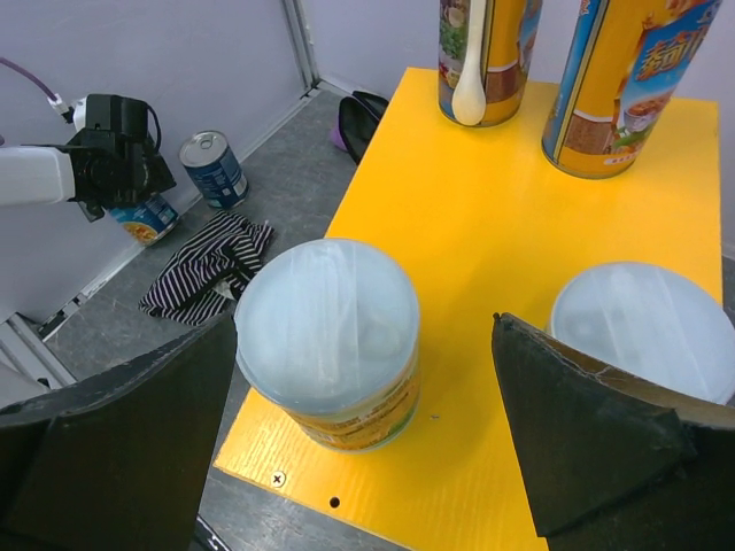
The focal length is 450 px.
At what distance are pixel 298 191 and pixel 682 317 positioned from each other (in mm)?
697

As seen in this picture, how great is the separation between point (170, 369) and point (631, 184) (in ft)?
1.008

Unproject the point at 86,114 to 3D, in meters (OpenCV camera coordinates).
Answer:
(-0.340, -0.197, 0.537)

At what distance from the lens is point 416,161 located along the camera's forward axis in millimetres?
330

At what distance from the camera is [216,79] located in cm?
82.5

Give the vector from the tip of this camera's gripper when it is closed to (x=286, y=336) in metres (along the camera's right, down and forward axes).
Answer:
(-0.029, 0.006, 0.021)

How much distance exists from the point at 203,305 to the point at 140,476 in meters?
0.635

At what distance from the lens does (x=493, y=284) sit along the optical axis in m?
0.271

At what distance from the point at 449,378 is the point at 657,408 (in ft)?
0.573

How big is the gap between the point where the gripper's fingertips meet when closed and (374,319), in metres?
0.023

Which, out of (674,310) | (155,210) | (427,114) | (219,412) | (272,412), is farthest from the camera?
(155,210)

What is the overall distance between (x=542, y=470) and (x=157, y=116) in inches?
33.05

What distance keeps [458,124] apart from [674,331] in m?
0.226

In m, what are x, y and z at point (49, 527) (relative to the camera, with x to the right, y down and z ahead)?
(-0.047, 0.037, 0.066)

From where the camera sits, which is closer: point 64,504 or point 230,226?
point 64,504

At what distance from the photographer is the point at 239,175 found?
30.58 inches

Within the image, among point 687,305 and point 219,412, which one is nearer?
point 219,412

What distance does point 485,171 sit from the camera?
0.317 m

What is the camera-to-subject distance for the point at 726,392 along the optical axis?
15.9 cm

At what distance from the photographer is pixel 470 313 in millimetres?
263

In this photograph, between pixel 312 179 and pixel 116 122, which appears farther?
pixel 312 179

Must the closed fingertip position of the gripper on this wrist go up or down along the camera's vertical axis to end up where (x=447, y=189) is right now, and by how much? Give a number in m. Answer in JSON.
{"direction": "up", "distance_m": 0.077}

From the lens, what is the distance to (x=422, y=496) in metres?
0.216

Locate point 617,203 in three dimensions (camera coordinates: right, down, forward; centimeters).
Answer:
(16.3, -4.8, 29.1)

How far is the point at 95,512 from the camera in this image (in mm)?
73

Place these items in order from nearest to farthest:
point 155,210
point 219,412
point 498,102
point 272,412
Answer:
1. point 219,412
2. point 272,412
3. point 498,102
4. point 155,210

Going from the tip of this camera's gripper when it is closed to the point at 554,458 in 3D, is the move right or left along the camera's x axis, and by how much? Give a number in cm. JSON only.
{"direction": "right", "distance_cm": 4.4}
